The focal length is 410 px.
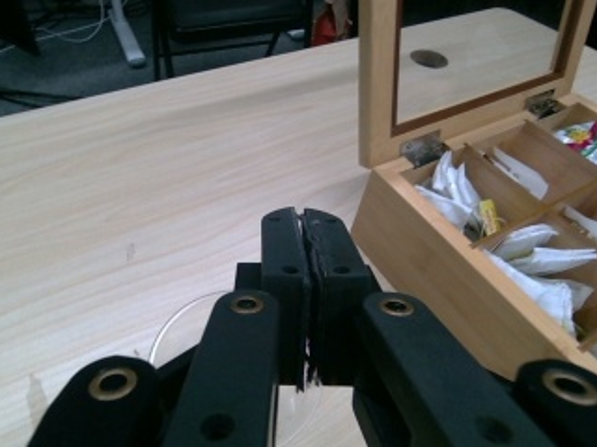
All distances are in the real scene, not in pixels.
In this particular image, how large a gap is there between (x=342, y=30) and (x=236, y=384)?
1740 mm

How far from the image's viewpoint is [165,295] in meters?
0.280

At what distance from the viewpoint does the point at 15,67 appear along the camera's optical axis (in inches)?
61.39

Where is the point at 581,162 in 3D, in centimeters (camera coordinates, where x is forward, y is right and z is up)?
(31.5, 20.7, 4.5)

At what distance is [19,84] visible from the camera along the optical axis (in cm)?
148.7

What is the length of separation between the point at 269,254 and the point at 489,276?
18.1cm

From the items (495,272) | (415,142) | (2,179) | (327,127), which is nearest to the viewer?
(495,272)

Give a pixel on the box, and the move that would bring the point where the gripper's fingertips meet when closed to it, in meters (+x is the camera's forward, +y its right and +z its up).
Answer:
[418, 252], offset (0.157, 0.077, -0.011)

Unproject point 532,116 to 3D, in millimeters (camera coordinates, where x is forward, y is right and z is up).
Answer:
(343, 189, 87)

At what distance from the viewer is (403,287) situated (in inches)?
11.70

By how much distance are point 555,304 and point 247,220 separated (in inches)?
8.47

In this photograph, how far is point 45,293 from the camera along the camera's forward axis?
0.270 meters

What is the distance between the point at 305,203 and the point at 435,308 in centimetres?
13.7

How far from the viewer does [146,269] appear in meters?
0.292

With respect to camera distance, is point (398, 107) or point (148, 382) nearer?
point (148, 382)

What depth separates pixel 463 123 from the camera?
315 mm

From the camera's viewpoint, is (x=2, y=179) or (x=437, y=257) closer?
(x=437, y=257)

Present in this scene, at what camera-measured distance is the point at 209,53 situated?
5.494 ft
